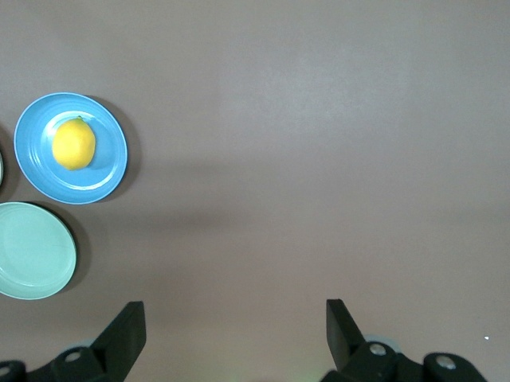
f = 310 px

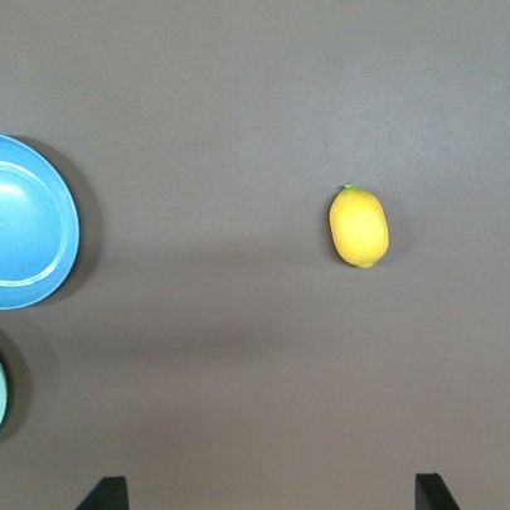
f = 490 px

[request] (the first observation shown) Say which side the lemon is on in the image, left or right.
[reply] Left
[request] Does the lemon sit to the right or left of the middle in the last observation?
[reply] Right
